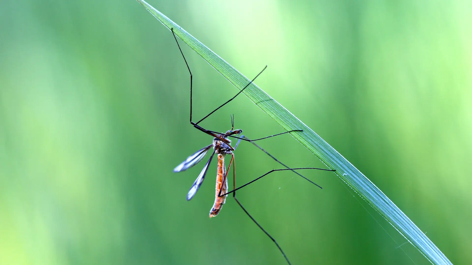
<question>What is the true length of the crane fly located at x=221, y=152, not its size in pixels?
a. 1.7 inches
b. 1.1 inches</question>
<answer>a</answer>
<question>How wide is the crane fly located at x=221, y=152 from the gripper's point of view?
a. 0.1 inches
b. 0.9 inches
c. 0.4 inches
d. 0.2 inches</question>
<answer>b</answer>
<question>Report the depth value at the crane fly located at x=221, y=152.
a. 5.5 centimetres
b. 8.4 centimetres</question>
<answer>a</answer>
